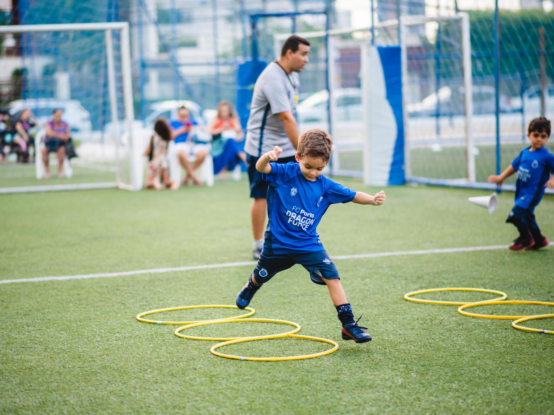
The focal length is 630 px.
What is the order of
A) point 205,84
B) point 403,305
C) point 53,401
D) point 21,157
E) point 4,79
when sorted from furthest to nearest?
point 205,84, point 21,157, point 4,79, point 403,305, point 53,401

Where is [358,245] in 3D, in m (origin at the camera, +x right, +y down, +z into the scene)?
(0.82, 0.38, 6.34)

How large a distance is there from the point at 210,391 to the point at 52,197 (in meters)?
9.17

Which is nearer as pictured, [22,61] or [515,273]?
[515,273]

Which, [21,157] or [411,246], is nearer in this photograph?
[411,246]

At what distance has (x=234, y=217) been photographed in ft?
27.4

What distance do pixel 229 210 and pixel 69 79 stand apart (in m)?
11.5

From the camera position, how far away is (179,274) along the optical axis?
5277mm

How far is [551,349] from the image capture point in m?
3.37

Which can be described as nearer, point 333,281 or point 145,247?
point 333,281

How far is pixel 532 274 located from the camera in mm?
5023

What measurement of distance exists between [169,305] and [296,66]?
242 cm

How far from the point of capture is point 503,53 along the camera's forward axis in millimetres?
15963

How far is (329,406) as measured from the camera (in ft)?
8.92

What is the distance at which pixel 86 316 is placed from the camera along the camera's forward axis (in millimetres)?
4131

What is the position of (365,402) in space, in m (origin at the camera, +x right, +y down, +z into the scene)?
(0.39, 0.85, 2.76)

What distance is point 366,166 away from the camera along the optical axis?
11.2 m

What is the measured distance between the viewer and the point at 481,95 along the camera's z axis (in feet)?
72.4

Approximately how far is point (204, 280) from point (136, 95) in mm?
23908

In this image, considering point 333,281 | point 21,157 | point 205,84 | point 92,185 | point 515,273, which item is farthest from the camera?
point 205,84

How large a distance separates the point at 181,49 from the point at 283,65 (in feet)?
89.4

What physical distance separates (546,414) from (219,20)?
72.5ft

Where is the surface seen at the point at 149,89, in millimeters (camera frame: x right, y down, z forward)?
(-5253, -4849, 25929)
